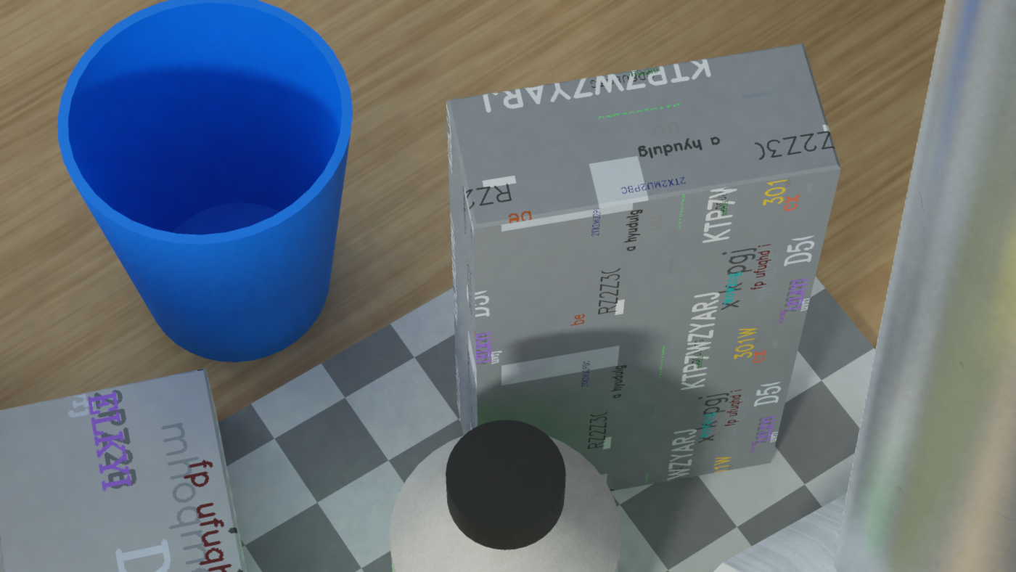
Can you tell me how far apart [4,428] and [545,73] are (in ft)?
0.721

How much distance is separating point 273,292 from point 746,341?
5.72 inches

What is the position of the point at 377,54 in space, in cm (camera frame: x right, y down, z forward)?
(-4.4, -7.8, 82.0)

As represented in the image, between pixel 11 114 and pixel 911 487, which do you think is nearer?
pixel 911 487

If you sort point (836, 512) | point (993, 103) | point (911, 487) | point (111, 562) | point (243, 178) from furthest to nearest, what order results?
point (243, 178), point (111, 562), point (836, 512), point (911, 487), point (993, 103)

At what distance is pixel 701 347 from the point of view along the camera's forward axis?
2.181 feet

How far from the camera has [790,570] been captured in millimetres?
572

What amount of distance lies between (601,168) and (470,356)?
0.304 feet

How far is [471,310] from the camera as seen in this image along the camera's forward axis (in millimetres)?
633

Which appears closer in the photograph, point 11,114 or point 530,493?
point 530,493

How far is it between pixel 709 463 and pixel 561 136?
175 mm

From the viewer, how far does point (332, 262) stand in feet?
2.566

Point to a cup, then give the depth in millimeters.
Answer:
(214,162), 770 millimeters

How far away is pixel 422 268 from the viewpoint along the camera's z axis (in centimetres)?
78.1

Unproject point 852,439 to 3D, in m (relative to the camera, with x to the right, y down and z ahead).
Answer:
(0.106, 0.047, 0.750)

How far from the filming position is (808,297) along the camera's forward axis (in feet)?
2.135

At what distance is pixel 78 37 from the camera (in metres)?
0.823

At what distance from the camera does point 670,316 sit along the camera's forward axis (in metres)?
0.645

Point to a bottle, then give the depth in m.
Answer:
(505, 507), 0.603 m
